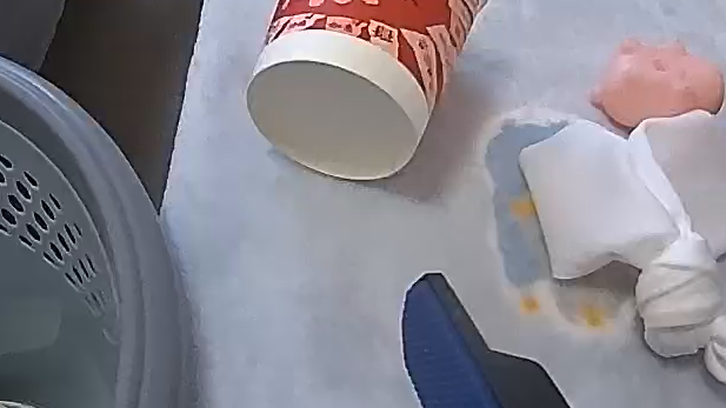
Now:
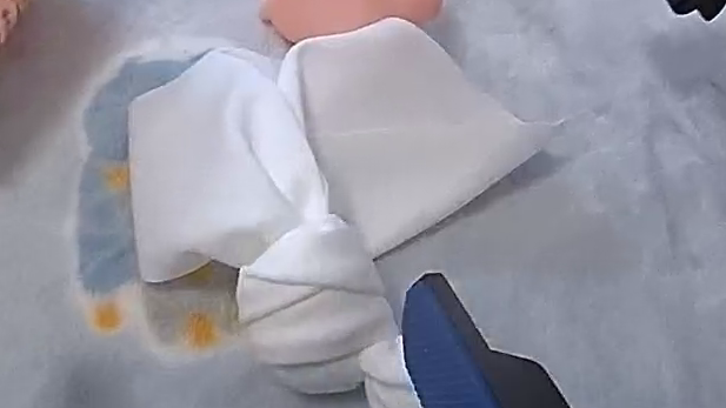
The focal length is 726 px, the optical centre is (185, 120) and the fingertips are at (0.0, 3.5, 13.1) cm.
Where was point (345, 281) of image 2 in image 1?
[712, 272]
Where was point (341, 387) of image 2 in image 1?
[692, 349]
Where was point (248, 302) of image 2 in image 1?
[652, 286]
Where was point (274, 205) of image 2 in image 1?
[666, 222]
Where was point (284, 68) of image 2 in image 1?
[634, 137]
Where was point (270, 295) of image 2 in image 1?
[669, 280]
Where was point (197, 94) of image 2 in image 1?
[582, 148]
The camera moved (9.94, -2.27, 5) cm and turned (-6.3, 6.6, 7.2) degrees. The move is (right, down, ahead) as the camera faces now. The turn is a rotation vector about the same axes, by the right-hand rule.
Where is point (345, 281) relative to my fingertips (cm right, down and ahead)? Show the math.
Match in image 1: (712, 272)
Lens distortion: too large to triangulate
Depth: about 12.6 cm
Right of the camera: about 2.9 cm
Down from the camera: about 2.9 cm
From the fingertips = (right, down, depth) - fingertips = (2.9, 2.9, 12.6) - (0.0, 3.5, 13.1) = (2.9, -0.6, -0.5) cm
If I closed now, would that point be between the fingertips? maybe
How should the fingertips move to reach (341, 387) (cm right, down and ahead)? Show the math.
Match in image 1: (692, 349)
Lens distortion: too large to triangulate
Depth: about 12.9 cm
Right of the camera: about 3.0 cm
Down from the camera: about 5.1 cm
From the fingertips = (right, down, depth) - fingertips = (3.0, 5.1, 12.9) - (0.0, 3.5, 13.1) = (3.0, 1.6, -0.2) cm
If I closed now, would that point be between the fingertips? maybe
